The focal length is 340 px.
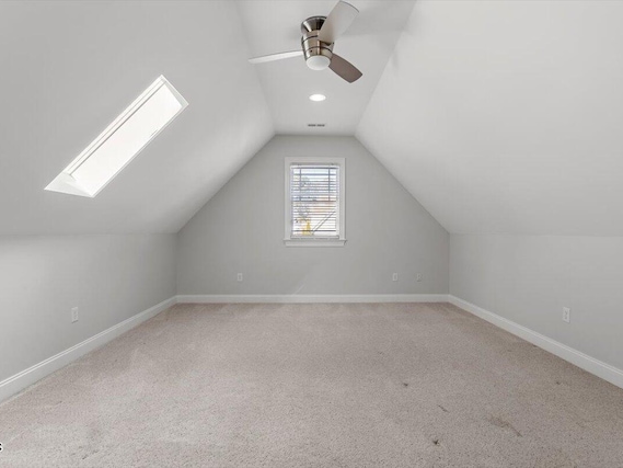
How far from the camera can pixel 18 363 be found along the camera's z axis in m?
2.12

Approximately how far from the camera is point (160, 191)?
3186 mm

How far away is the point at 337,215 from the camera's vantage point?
4.75 meters

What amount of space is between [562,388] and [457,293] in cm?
244

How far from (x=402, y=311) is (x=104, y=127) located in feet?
11.9

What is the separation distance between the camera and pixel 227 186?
15.3 ft

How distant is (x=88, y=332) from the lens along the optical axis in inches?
112

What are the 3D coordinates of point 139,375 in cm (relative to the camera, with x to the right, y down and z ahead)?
(-120, 98, 236)

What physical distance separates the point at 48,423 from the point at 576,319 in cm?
348

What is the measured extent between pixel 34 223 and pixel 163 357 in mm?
1319

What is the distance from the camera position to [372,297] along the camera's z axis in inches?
186

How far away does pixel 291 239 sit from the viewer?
15.4 feet

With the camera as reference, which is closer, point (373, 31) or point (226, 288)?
point (373, 31)

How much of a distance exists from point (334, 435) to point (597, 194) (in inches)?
82.5

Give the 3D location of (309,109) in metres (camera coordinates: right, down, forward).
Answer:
(-0.02, -1.37, 3.68)

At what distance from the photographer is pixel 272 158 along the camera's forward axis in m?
4.70

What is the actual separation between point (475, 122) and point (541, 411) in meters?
1.86

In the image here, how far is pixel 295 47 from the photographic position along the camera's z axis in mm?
2498

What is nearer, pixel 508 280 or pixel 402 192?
pixel 508 280

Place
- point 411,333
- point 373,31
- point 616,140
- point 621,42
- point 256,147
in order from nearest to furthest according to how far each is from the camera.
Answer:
1. point 621,42
2. point 616,140
3. point 373,31
4. point 411,333
5. point 256,147

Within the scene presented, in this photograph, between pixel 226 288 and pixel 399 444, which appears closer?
pixel 399 444

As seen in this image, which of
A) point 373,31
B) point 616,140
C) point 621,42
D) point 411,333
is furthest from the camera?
point 411,333

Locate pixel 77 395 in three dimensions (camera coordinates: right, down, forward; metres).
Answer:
(-1.43, 0.98, 2.07)
